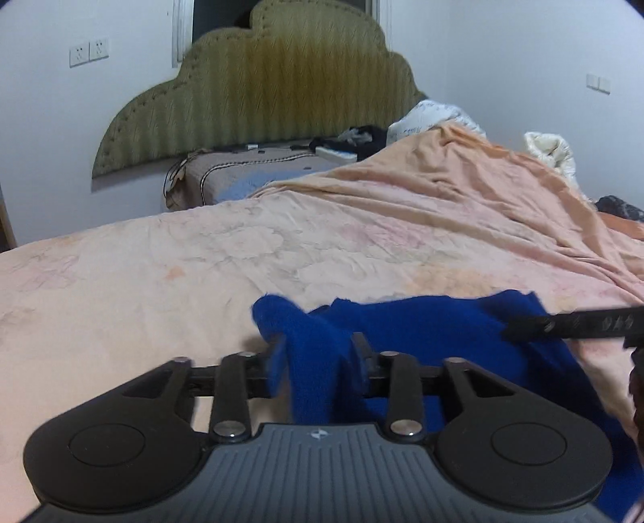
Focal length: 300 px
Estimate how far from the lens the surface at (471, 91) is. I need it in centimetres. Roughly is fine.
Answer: Around 164 cm.
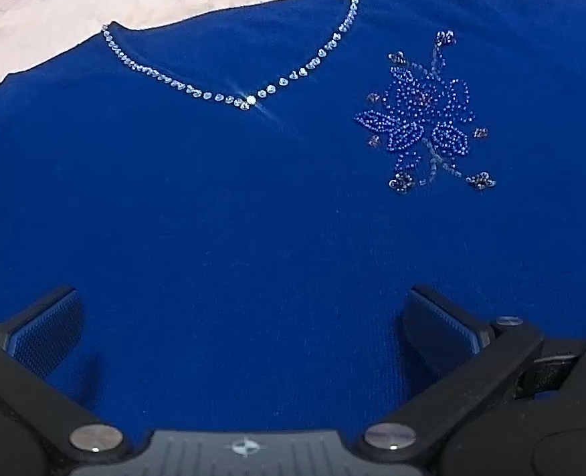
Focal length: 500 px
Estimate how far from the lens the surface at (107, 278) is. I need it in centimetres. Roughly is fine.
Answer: Around 19 cm.
